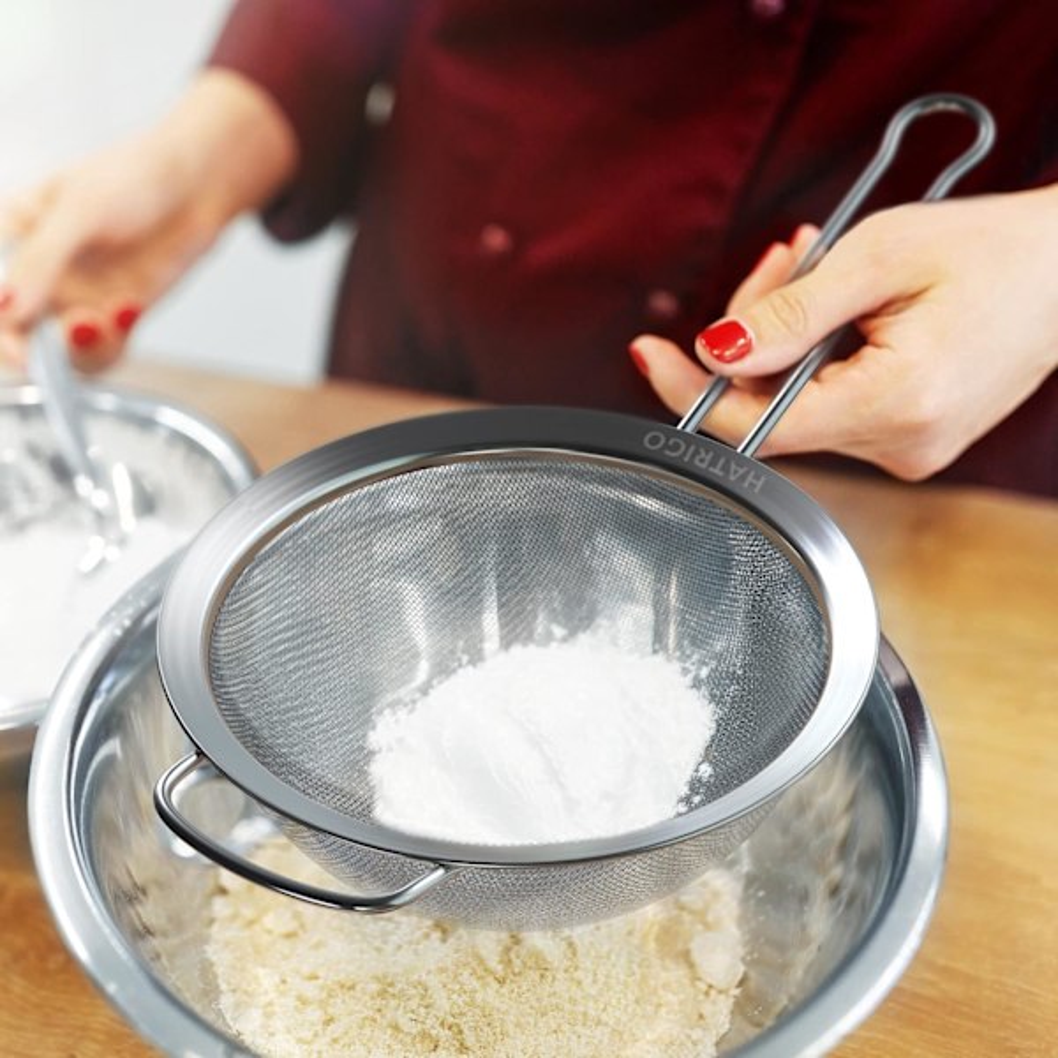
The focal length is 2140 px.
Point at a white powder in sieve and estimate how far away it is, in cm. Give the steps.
Pixel: (542, 746)
Endpoints: (372, 774), (711, 718)
Size in pixels = sqrt((711 - 372)**2 + (774 - 718)**2) = 344 px
Physical size ~ 9.6 cm
Depth = focal length * physical size / size in pixels = 2140 * 9.6 / 344 = 59.7 cm
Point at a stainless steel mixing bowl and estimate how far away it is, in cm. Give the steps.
Pixel: (792, 893)
Endpoints: (30, 829), (933, 886)
Size in pixels = sqrt((933 - 30)**2 + (886 - 829)**2) = 905 px
Physical size ~ 24.4 cm
Depth = focal length * physical size / size in pixels = 2140 * 24.4 / 905 = 57.7 cm
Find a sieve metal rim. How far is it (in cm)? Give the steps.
Pixel: (517, 434)
Endpoints: (163, 614), (871, 593)
Size in pixels = sqrt((871 - 163)**2 + (614 - 593)**2) = 708 px
Physical size ~ 19.6 cm
Depth = focal length * physical size / size in pixels = 2140 * 19.6 / 708 = 59.2 cm
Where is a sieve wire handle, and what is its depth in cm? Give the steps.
Pixel: (833, 237)
Endpoints: (695, 431), (960, 96)
Size in pixels = sqrt((960 - 695)**2 + (431 - 96)**2) = 427 px
Physical size ~ 13.2 cm
Depth = focal length * physical size / size in pixels = 2140 * 13.2 / 427 = 66.2 cm
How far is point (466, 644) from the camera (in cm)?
64.8
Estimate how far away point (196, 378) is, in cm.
84.8
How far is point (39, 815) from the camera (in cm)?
55.3
